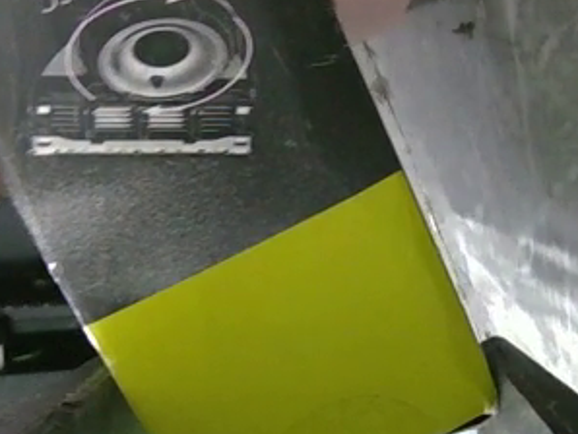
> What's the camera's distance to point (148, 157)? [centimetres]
Roughly 11.2 centimetres.
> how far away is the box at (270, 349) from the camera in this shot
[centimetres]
Roughly 11.7 centimetres.
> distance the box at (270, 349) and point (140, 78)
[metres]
Roughly 0.044 metres.
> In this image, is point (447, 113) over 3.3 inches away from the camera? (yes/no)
Yes.
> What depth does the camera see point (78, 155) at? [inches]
Roughly 4.4 inches.
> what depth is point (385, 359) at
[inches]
Roughly 4.7 inches.
